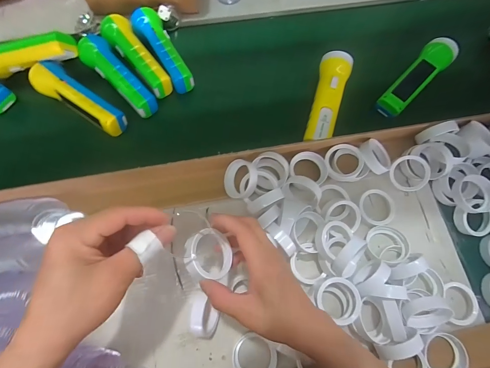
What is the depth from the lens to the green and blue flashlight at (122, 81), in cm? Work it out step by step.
Opposite edges: (81, 38), (155, 112)
Physical span across the view ≈ 17.2 cm
Apparent span = √((155 − 81)² + (112 − 38)²) = 105 px
Focal length ≈ 250 px
Distance from the camera = focal length × physical span / apparent span = 250 × 17.2 / 105 = 41.0 cm
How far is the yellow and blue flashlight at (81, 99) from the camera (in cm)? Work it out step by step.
Opposite edges: (31, 66), (125, 129)
Physical span across the view ≈ 17.8 cm
Apparent span = √((125 − 31)² + (129 − 66)²) = 113 px
Distance from the camera = focal length × physical span / apparent span = 250 × 17.8 / 113 = 39.4 cm
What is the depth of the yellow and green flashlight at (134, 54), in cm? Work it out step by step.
Opposite edges: (105, 17), (172, 92)
Physical span across the view ≈ 17.1 cm
Apparent span = √((172 − 105)² + (92 − 17)²) = 101 px
Distance from the camera = focal length × physical span / apparent span = 250 × 17.1 / 101 = 42.3 cm
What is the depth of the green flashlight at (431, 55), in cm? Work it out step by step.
Opposite edges: (379, 112), (453, 39)
Physical span across the view ≈ 17.7 cm
Apparent span = √((453 − 379)² + (112 − 39)²) = 104 px
Distance from the camera = focal length × physical span / apparent span = 250 × 17.7 / 104 = 42.5 cm
